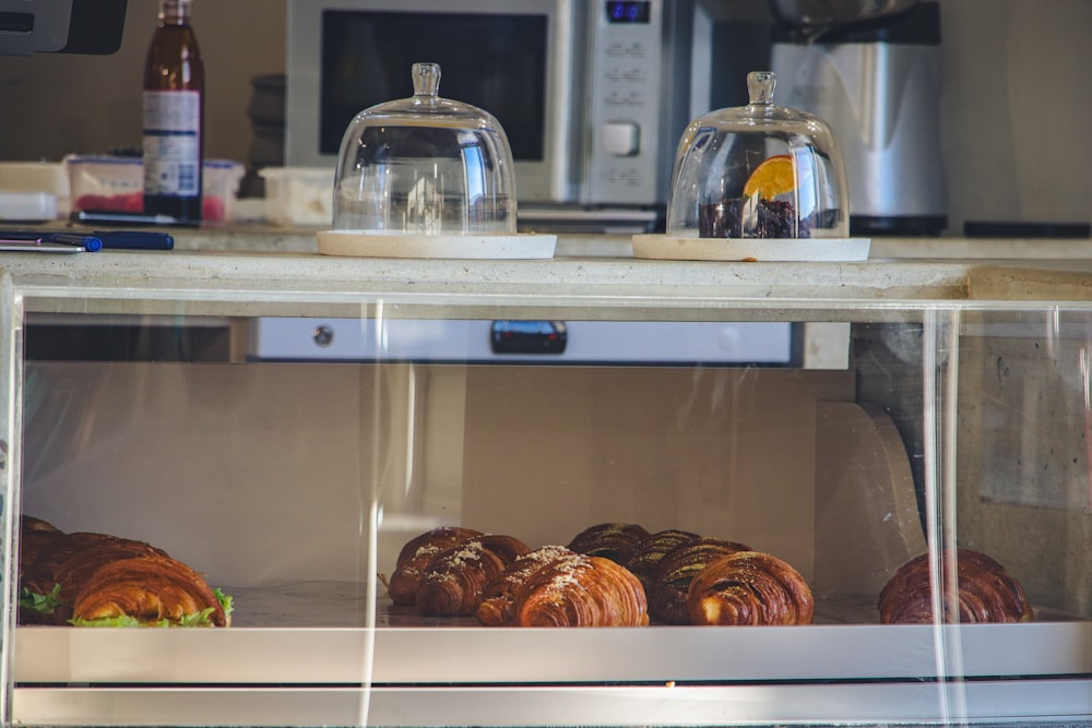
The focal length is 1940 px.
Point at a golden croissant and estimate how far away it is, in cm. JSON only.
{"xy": [581, 595], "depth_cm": 185.8}
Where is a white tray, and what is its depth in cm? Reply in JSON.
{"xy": [436, 246], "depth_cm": 187.5}
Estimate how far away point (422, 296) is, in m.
1.78
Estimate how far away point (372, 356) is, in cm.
180.0
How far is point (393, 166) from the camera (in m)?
2.09
